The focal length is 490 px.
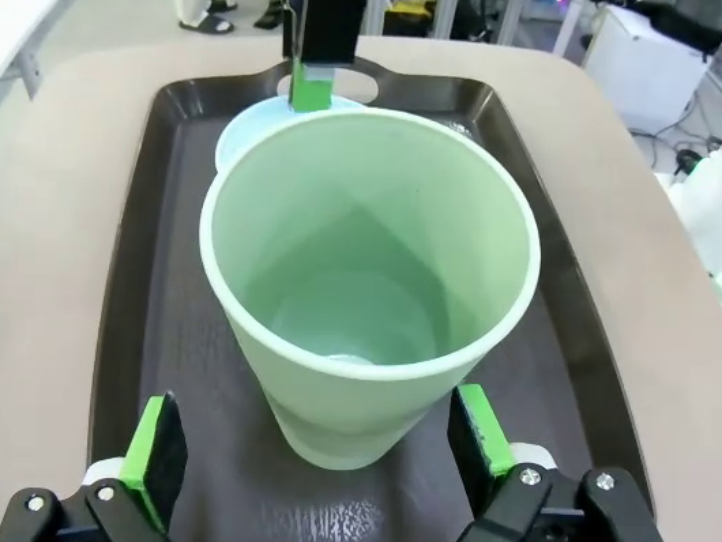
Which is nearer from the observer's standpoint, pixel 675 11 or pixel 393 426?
pixel 393 426

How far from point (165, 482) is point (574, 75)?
1.815 feet

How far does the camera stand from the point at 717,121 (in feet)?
7.21

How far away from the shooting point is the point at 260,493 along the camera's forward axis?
0.23m

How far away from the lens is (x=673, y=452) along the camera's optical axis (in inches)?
10.28

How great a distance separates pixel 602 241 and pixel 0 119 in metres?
2.19

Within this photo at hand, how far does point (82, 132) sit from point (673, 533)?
532mm

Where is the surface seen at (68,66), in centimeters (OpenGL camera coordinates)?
(-30.6, 21.5, -42.5)

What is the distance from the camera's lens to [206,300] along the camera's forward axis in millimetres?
287

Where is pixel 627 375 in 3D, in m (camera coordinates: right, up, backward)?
(0.177, -0.070, -0.291)

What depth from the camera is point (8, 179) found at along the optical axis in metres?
0.33

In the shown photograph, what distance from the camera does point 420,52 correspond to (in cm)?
47.7

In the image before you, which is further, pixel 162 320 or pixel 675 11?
pixel 675 11

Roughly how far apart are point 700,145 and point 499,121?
2.35m

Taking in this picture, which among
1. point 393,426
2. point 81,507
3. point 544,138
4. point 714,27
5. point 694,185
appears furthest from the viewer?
point 714,27

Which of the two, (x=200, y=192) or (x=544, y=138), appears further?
(x=544, y=138)

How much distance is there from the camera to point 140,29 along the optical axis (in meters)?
2.10

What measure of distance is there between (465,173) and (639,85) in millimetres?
2094

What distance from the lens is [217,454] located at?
237 mm

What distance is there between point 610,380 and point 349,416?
204mm

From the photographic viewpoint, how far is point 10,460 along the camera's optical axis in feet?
0.71

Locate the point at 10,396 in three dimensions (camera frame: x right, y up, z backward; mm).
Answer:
(-209, -77, -237)

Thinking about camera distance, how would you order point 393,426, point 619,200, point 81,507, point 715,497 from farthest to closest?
1. point 619,200
2. point 715,497
3. point 393,426
4. point 81,507
